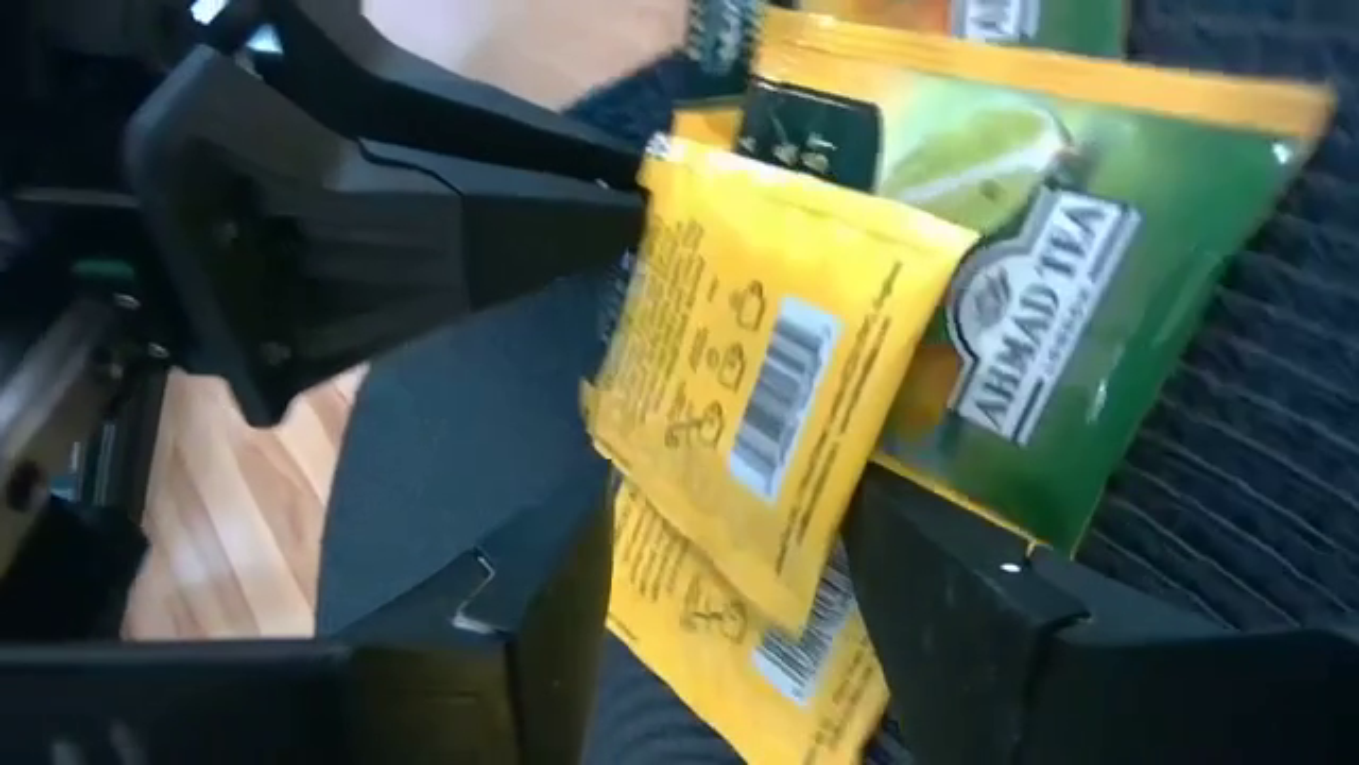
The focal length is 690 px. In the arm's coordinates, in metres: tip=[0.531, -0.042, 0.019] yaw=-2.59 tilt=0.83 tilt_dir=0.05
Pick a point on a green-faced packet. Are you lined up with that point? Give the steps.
Green-faced packet: pixel (1064, 277)
Where the gripper would land if lowered vertically: (759, 494)
Gap right in the image ≈ 0.043 m
Gap up in the image ≈ 0.032 m
Image right, in the arm's axes = (cos(yaw), sin(yaw)) = (cos(-2.59), sin(-2.59)) = (-0.852, -0.524)
Image up, in the arm's axes = (-sin(yaw), cos(yaw)) = (0.524, -0.852)
Move = gap right × image right + gap up × image up = 0.043 × (-0.852, -0.524) + 0.032 × (0.524, -0.852) = (-0.020, -0.050) m
New position = tip + move = (0.531, -0.042) + (-0.020, -0.050) = (0.511, -0.092) m
Distance to move = √((-0.020)² + (-0.050)²) = 0.054 m
Lined up (within 0.02 m)? 0.054 ≥ 0.02, so no
